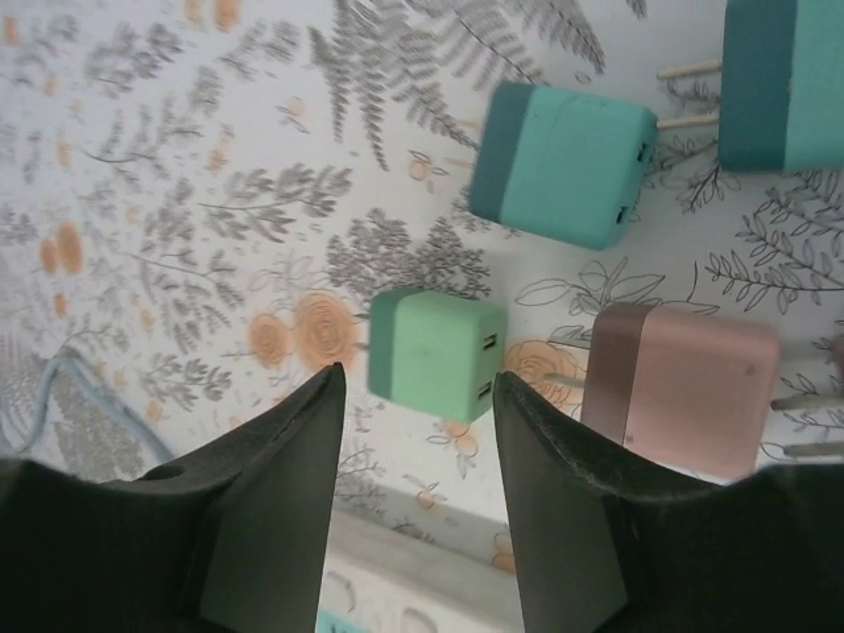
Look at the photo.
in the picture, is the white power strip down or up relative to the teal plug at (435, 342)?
down
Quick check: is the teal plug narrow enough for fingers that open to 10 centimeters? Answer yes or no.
yes
